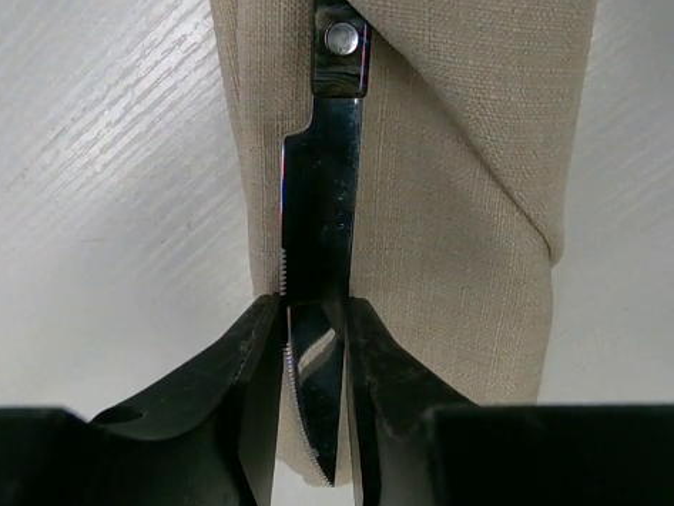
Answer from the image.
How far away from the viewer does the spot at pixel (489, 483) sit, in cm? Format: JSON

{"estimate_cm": 3.1}

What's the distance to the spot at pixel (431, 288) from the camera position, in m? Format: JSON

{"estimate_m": 0.160}

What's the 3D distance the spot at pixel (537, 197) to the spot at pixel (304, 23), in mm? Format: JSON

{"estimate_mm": 69}

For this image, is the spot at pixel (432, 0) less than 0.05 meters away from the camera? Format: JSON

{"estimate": false}

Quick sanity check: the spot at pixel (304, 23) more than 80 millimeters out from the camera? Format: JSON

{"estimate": true}

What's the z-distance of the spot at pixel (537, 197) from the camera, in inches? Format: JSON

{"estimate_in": 5.4}

